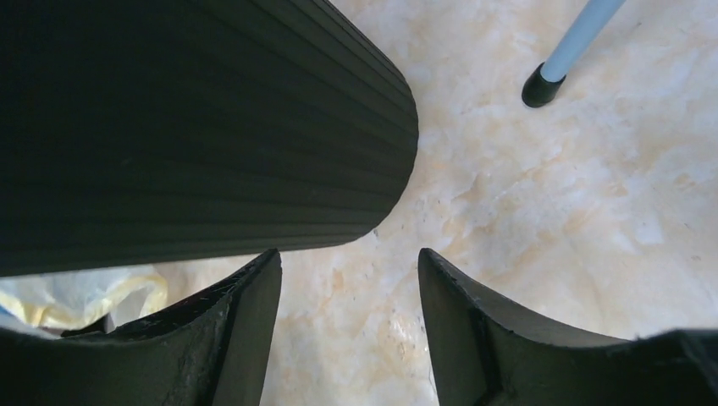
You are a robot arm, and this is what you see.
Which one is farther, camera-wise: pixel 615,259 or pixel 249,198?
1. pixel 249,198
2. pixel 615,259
2.
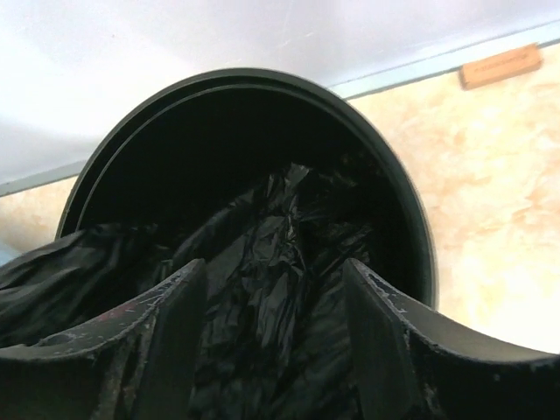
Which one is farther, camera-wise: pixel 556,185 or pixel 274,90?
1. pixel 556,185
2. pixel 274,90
1.
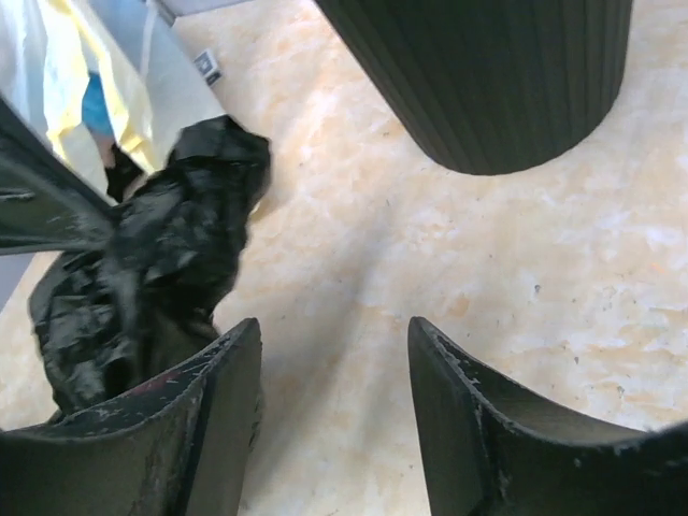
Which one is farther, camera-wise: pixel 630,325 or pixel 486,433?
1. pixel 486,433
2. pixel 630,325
2.
